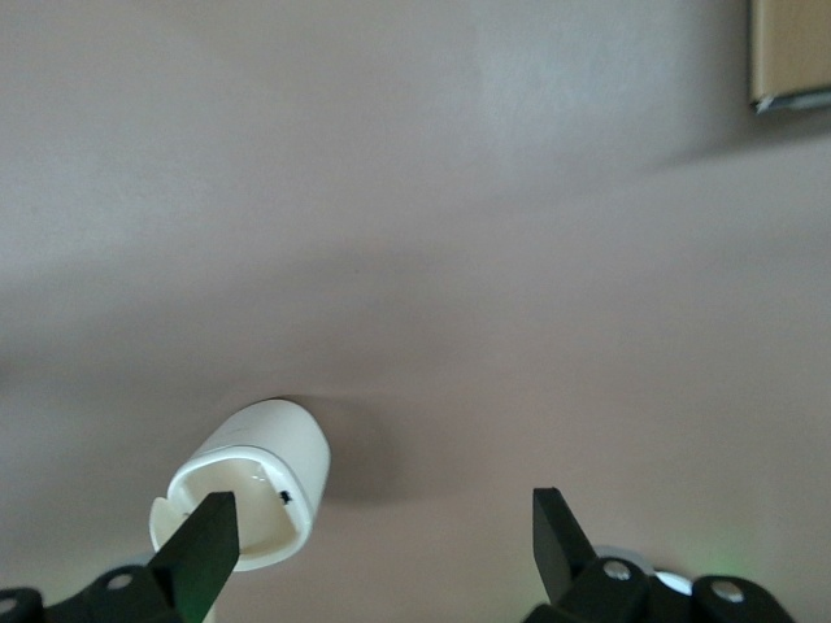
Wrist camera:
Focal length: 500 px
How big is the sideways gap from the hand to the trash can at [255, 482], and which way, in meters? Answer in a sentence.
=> The lateral move that lines the hand up with the trash can at [255, 482] is 0.160 meters to the left.
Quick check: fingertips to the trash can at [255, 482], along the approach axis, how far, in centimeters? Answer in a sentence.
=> The axial distance from the jaws to the trash can at [255, 482] is 32.8 centimeters.
